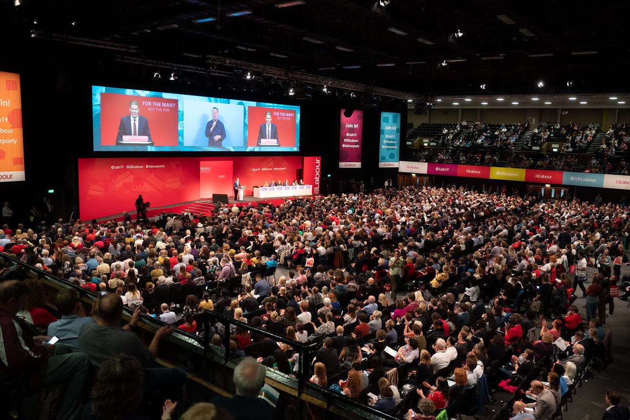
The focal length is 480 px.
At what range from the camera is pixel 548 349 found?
672 cm

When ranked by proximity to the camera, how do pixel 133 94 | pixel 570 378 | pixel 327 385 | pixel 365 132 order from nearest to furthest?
1. pixel 327 385
2. pixel 570 378
3. pixel 133 94
4. pixel 365 132

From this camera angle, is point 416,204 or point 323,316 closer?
point 323,316

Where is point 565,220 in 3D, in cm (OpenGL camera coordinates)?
(926, -38, -1740)

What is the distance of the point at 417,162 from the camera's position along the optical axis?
3061cm

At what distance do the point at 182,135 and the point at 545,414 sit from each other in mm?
16740

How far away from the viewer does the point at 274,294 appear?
8.52 metres

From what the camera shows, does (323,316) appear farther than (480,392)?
Yes

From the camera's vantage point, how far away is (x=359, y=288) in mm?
9862

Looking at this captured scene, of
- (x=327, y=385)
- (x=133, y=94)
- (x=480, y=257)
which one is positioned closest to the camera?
(x=327, y=385)

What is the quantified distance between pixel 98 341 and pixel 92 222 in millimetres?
13116

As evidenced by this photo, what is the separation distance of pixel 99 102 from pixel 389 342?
46.4 ft

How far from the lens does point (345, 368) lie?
5.92 meters

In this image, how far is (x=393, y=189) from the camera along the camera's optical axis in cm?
2777

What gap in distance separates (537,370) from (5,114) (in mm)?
14736

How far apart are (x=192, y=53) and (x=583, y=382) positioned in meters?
13.7

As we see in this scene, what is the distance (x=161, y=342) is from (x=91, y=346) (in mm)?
1073

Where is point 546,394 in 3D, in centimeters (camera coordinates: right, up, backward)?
(263, -210, -533)

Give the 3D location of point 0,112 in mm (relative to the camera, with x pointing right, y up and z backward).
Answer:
(-8793, 2725, -13659)

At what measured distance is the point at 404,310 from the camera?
8.13m

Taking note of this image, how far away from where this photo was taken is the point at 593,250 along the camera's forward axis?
45.2ft

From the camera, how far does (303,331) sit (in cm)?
685

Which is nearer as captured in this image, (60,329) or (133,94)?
(60,329)
